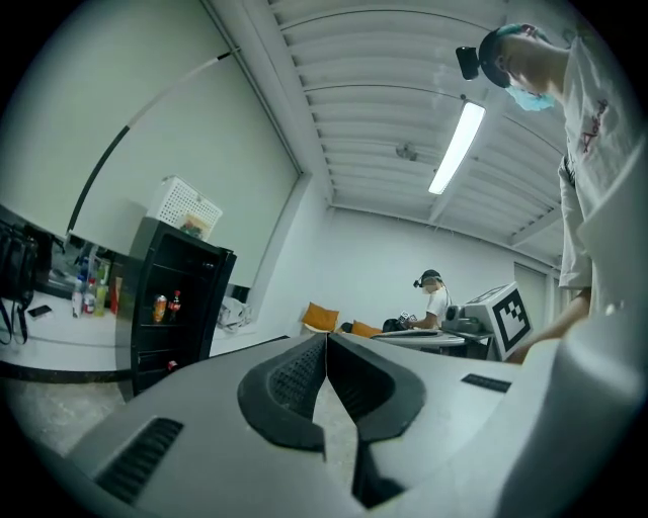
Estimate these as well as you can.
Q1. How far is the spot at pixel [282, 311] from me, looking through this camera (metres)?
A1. 2.21 m

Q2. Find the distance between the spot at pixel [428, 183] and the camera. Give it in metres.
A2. 1.97 m

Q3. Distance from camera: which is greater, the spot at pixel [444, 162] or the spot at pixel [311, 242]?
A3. the spot at pixel [311, 242]

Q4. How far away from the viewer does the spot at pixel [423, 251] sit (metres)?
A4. 2.49 m

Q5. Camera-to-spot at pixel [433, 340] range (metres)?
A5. 0.13 m

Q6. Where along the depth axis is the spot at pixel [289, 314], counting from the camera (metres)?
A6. 2.42 m

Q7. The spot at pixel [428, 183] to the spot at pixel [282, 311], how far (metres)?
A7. 2.98 m

